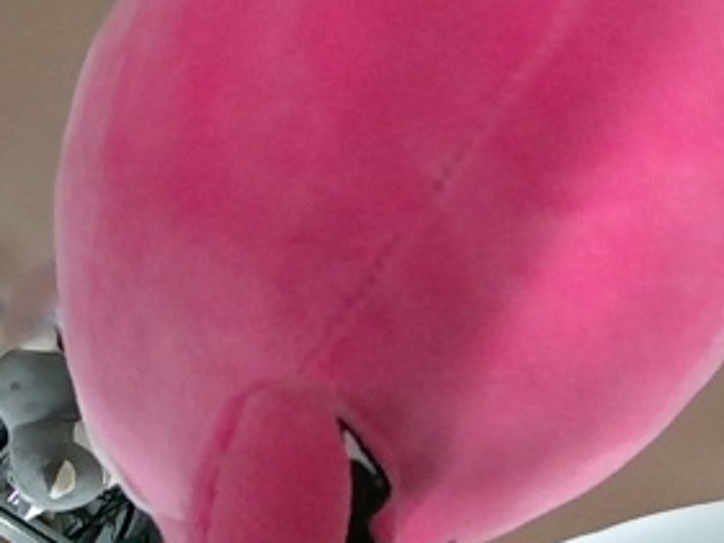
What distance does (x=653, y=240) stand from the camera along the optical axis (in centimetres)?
18.1

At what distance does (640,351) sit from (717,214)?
0.096 ft

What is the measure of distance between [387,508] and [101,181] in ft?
0.267

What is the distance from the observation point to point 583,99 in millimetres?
179

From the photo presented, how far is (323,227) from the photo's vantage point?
169 millimetres

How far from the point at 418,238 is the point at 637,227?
0.136 ft

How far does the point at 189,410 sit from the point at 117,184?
0.046m

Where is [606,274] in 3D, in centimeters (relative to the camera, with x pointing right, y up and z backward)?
(4.3, 0.0, -17.8)

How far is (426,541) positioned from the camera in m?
0.175

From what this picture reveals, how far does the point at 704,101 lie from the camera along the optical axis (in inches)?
7.27

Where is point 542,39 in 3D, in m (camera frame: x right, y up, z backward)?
(0.032, 0.042, -0.180)

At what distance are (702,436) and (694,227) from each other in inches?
25.19

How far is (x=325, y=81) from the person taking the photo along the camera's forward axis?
17.8 cm

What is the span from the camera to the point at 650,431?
0.193 m

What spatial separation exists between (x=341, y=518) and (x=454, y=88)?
0.077 m

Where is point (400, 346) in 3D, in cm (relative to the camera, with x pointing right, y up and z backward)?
(0.6, -1.2, -16.7)

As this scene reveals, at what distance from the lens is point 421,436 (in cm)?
16.9

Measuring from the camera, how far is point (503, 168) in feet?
0.571
